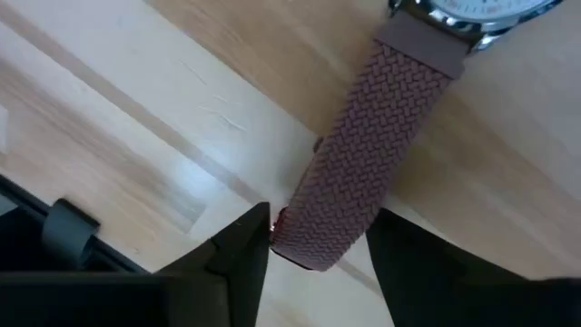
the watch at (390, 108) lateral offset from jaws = Right 1 cm
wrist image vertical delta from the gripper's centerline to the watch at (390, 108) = Up 4 cm
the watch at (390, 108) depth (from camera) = 6 cm
